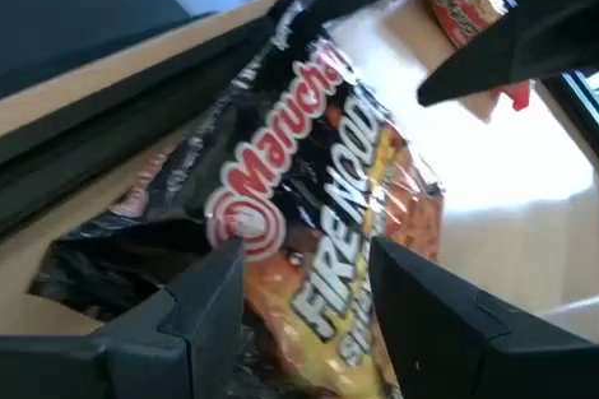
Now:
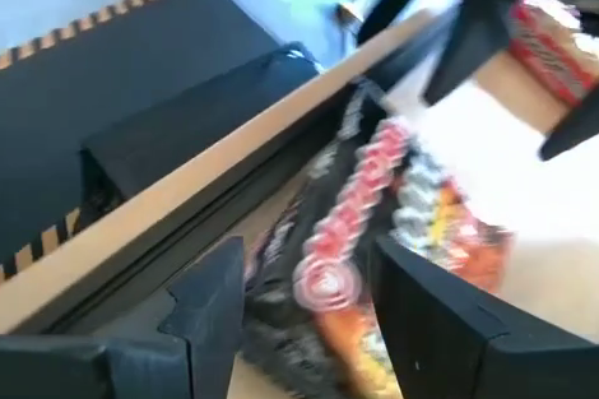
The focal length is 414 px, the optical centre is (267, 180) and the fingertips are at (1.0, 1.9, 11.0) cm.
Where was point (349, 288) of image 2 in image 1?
[270, 233]
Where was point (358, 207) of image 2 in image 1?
[289, 134]
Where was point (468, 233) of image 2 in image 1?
[408, 182]
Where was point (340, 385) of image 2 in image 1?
[270, 358]
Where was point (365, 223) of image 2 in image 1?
[293, 155]
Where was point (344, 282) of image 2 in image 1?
[266, 224]
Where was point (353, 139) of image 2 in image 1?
[283, 53]
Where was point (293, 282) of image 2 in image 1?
[206, 215]
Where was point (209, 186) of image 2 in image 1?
[102, 92]
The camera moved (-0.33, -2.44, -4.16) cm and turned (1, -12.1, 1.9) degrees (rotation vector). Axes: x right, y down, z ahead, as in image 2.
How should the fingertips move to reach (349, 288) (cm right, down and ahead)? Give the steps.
In image 1: (270, 233)
Lens distortion: small
With the camera's turn undone = (270, 233) rotated by (-1, 12.1, -1.9) degrees = (361, 240)
Parallax in y = 240 - 288 = -48 px
Pixels from centre = 240 - 180 = 60 px
Depth = (focal length * move down - pixels from centre * move ahead) / parallax = (414 * (-2.44) - 60 * (-4.16)) / (-48) = (-1010.16 - (-249.6)) / (-48) = -760.56 / (-48) = 15.8 cm
Right of the camera = (x - centre x) * depth / focal length = (349 - 267) * 15.8 / 414 = 3.1 cm
Down from the camera = (y - centre y) * depth / focal length = (288 - 180) * 15.8 / 414 = 4.1 cm
From the fingertips = (right, down, depth) - fingertips = (3.1, 4.1, 15.8) - (1.0, 1.9, 11.0) = (2.1, 2.2, 4.8) cm
Between the fingers? no
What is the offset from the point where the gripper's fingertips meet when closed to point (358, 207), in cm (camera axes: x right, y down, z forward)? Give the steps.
In image 1: (289, 134)
Lens distortion: small
With the camera's turn undone = (289, 134) rotated by (-1, 12.1, -1.9) degrees = (377, 138)
Parallax in y = 138 - 207 = -69 px
Pixels from centre = 138 - 180 = -42 px
Depth = (focal length * move down - pixels from centre * move ahead) / parallax = (414 * (-2.44) - (-42) * (-4.16)) / (-69) = (-1010.16 - 174.72) / (-69) = -1184.88 / (-69) = 17.2 cm
Right of the camera = (x - centre x) * depth / focal length = (358 - 267) * 17.2 / 414 = 3.8 cm
Down from the camera = (y - centre y) * depth / focal length = (207 - 180) * 17.2 / 414 = 1.1 cm
From the fingertips = (right, down, depth) - fingertips = (3.8, 1.1, 17.2) - (1.0, 1.9, 11.0) = (2.8, -0.8, 6.2) cm
Between the fingers? no
